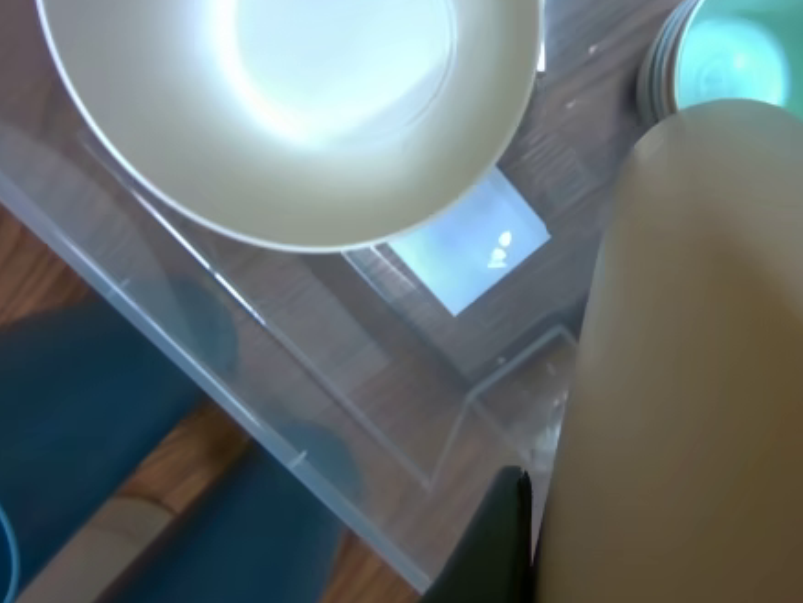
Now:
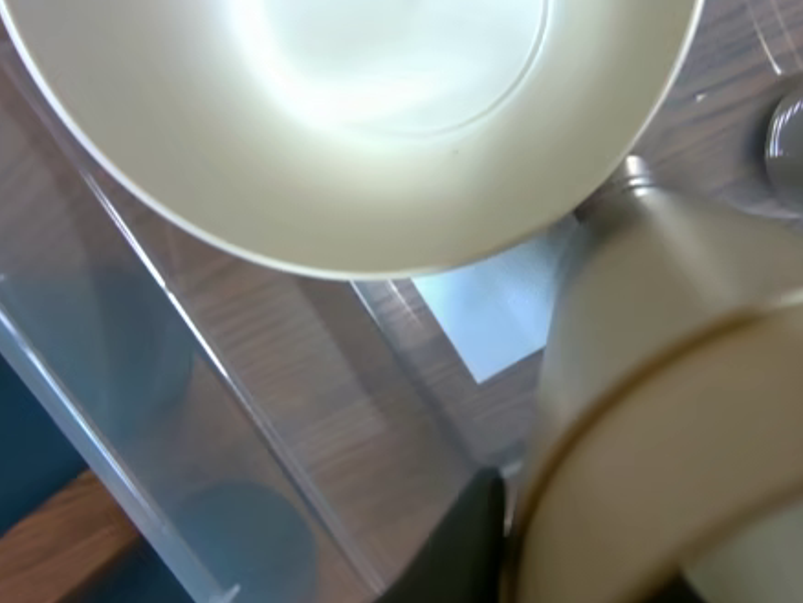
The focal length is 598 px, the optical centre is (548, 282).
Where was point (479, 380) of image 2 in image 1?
[455, 313]
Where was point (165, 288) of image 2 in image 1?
[215, 273]
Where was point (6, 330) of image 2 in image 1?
[136, 312]
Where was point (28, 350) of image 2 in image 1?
[152, 322]
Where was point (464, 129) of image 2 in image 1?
[409, 126]
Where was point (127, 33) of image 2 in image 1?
[158, 103]
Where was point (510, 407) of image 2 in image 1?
[486, 331]
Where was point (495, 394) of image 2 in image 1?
[470, 323]
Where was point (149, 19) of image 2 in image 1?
[170, 88]
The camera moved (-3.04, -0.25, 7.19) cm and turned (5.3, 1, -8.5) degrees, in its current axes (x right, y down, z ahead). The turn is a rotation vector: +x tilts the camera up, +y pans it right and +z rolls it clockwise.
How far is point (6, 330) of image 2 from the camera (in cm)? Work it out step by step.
Same point in image 1: (136, 312)
Lens distortion: too large to triangulate
Depth by eye ≈ 11.4 cm
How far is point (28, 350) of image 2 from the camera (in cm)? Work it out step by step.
Same point in image 1: (152, 322)
Lens distortion: too large to triangulate
Depth by eye ≈ 11.5 cm
